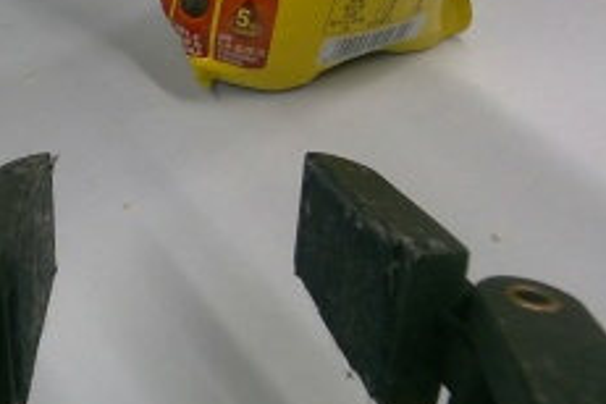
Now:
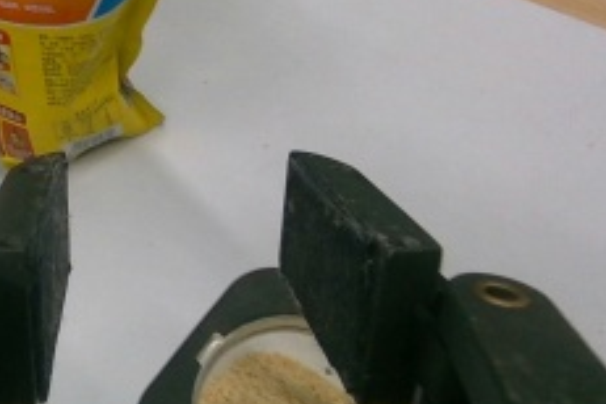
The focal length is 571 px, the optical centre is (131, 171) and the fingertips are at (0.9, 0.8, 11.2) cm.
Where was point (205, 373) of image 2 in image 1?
out of view
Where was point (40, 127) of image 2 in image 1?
out of view
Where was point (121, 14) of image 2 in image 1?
out of view
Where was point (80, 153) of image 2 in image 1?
[337, 63]
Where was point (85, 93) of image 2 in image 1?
out of view
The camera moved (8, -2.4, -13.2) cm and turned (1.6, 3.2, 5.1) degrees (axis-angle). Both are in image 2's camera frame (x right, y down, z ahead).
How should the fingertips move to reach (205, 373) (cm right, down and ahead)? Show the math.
Match in image 1: out of view, so can't triangulate
Estimated depth ≈ 17.0 cm
Right of the camera = (x - centre x) × depth / focal length = (205 - 131) × 17.0 / 571 = 2.2 cm
Down from the camera = (y - centre y) × depth / focal length = (373 - 171) × 17.0 / 571 = 6.0 cm
Offset = (right, down, depth) - fingertips = (2.2, 6.0, 17.0) - (0.9, 0.8, 11.2) = (1.3, 5.2, 5.8) cm
Between the fingers? no
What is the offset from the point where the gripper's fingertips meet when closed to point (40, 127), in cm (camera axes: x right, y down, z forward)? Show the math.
Match in image 1: out of view, so can't triangulate
Estimated depth ≈ 28.7 cm
Right of the camera = (x - centre x) × depth / focal length = (40 - 131) × 28.7 / 571 = -4.6 cm
Down from the camera = (y - centre y) × depth / focal length = (127 - 171) × 28.7 / 571 = -2.2 cm
Offset = (right, down, depth) - fingertips = (-4.6, -2.2, 28.7) - (0.9, 0.8, 11.2) = (-5.5, -3.0, 17.5) cm
Between the fingers? no
